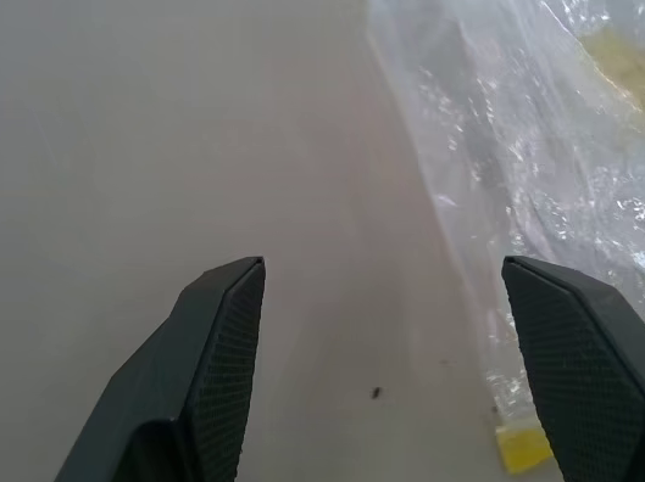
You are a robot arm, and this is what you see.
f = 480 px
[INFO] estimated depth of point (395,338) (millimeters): 118
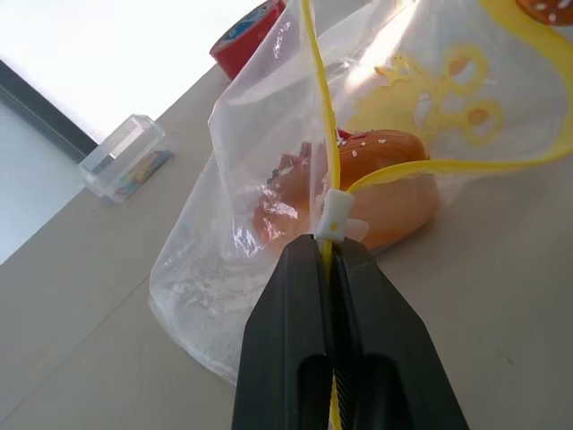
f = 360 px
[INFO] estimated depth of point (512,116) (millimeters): 158
